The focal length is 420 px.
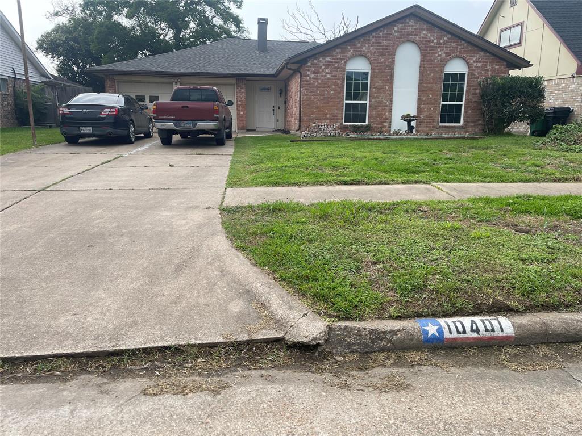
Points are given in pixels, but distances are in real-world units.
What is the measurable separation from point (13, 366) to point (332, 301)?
2.13 metres

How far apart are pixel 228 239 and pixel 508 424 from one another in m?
3.14

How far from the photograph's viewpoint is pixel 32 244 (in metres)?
4.46

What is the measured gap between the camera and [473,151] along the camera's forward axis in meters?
11.1

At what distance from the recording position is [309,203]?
5.91m

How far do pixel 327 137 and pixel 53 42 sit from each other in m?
34.9

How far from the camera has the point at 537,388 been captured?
8.14 ft

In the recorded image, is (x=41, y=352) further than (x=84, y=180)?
No

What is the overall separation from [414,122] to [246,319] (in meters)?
15.6

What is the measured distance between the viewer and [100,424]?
2.15 meters

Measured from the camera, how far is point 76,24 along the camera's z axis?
3856 centimetres

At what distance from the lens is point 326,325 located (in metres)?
2.87

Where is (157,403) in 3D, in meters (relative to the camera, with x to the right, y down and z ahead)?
(-0.74, 1.02, 2.31)

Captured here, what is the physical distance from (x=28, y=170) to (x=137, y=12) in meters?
33.8

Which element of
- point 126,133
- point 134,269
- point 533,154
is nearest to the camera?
point 134,269

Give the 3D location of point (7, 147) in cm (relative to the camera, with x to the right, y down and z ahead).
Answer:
(-859, -212, 1265)

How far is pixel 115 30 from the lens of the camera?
36.0m

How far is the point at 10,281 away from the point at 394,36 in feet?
52.7

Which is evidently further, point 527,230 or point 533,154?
point 533,154

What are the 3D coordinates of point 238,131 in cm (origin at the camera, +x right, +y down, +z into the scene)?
(-269, -440, 2138)

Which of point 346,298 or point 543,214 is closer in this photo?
point 346,298

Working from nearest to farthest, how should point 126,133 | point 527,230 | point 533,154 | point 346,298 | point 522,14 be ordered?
point 346,298 → point 527,230 → point 533,154 → point 126,133 → point 522,14

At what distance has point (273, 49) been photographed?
24844 mm
